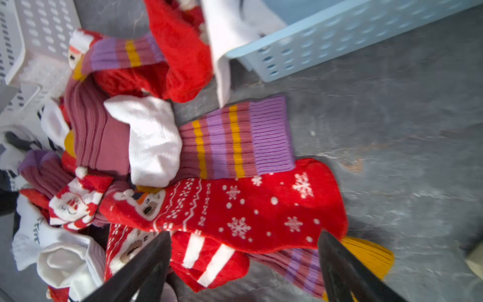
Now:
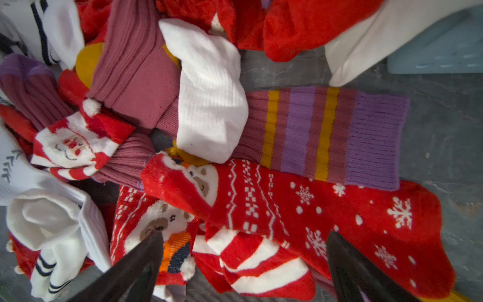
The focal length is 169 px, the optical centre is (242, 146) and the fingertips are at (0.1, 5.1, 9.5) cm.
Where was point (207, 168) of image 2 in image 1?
[160, 193]
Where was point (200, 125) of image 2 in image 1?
[143, 163]
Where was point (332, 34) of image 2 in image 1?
[203, 75]
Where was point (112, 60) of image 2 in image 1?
[82, 137]
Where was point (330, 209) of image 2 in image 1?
[251, 198]
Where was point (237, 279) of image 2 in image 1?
[200, 275]
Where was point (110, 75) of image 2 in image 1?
[84, 147]
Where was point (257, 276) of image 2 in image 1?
[207, 266]
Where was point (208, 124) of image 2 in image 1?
[147, 161]
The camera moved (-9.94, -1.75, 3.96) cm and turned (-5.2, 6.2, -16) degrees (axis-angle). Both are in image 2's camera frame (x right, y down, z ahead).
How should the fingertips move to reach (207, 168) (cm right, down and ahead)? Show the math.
Same point in image 1: (160, 193)
Lens distortion: small
Without the rotation = (160, 193) rotated by (5.2, -6.2, 16) degrees = (129, 151)
Parallax in x = 129 - 207 = -78 px
Pixels from centre = 129 - 242 = -113 px
Depth = (focal length * move right - pixels from centre * move ahead) / parallax = (169 * (-9.94) - (-113) * 3.96) / (-78) = (-1679.86 - (-447.48)) / (-78) = -1232.38 / (-78) = 15.8 cm
Right of the camera ~ -3.3 cm
Down from the camera ~ 1.9 cm
From the fingertips = (right, down, depth) - fingertips = (-3.3, 1.9, 15.8) - (0.1, 5.1, 9.5) = (-3.4, -3.2, 6.3) cm
Between the fingers? no
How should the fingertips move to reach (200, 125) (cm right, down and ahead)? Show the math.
Same point in image 1: (143, 163)
Lens distortion: small
Without the rotation = (143, 163) rotated by (5.2, -6.2, 16) degrees = (118, 116)
Parallax in x = 118 - 200 = -82 px
Pixels from centre = 118 - 242 = -124 px
Depth = (focal length * move right - pixels from centre * move ahead) / parallax = (169 * (-9.94) - (-124) * 3.96) / (-82) = (-1679.86 - (-491.04)) / (-82) = -1188.82 / (-82) = 14.5 cm
Right of the camera = (x - centre x) * depth / focal length = (200 - 242) * 14.5 / 169 = -3.6 cm
Down from the camera = (y - centre y) * depth / focal length = (125 - 146) * 14.5 / 169 = -1.8 cm
From the fingertips = (right, down, depth) - fingertips = (-3.6, -1.8, 14.5) - (0.1, 5.1, 9.5) = (-3.7, -6.9, 5.0) cm
Between the fingers? no
